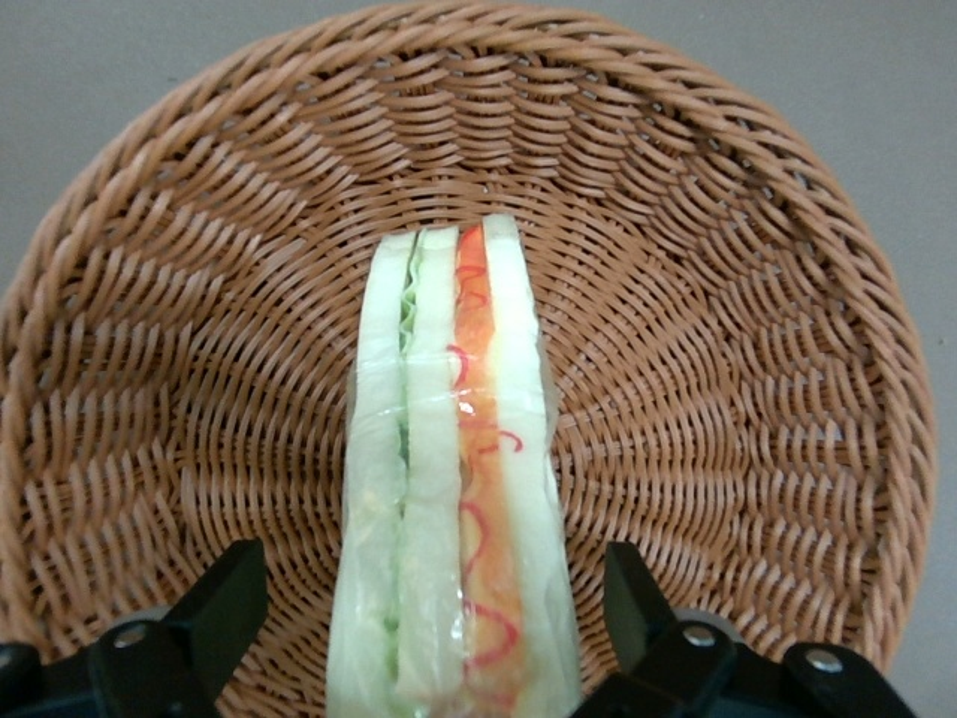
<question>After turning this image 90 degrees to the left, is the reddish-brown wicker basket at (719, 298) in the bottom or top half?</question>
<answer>top</answer>
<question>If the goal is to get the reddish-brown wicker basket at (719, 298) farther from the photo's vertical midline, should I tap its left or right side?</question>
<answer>left</answer>
